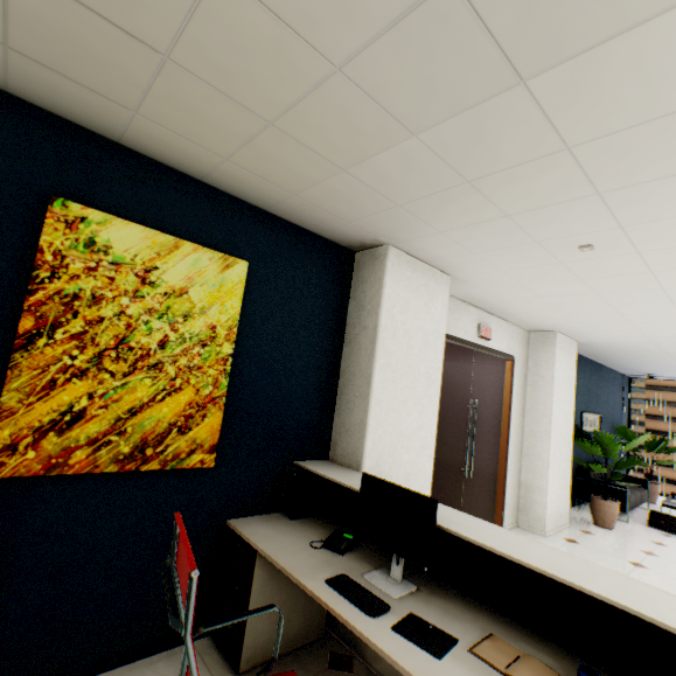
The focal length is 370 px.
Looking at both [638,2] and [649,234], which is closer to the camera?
[638,2]

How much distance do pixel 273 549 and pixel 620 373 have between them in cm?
1100

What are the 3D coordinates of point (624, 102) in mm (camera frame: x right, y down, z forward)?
(1106, -914, 1439)

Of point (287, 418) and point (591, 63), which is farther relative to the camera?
point (287, 418)

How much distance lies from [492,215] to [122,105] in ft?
7.25

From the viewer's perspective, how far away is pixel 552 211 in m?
2.31

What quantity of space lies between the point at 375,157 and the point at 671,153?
1346mm

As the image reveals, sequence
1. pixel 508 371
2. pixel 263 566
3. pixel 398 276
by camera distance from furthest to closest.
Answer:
pixel 508 371 > pixel 398 276 > pixel 263 566

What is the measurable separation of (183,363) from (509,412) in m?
4.85

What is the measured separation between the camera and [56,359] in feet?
6.42

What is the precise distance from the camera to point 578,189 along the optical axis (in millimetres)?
2047

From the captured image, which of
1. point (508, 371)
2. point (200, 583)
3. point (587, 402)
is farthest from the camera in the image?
point (587, 402)

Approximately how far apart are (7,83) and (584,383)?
9.49 meters

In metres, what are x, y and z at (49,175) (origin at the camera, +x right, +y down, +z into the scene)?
(-1.54, -0.87, 1.96)

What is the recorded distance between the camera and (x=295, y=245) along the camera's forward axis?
9.93 feet

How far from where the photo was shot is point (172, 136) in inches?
79.7

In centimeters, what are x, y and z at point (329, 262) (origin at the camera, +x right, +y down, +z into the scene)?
(-7, -67, 327)

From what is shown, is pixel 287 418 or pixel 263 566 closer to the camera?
pixel 263 566

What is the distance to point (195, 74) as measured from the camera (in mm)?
1564

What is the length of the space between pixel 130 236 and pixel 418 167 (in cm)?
171

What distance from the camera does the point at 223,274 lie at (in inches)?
101

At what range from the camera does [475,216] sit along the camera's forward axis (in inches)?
98.3

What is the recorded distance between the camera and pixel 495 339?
5332 millimetres
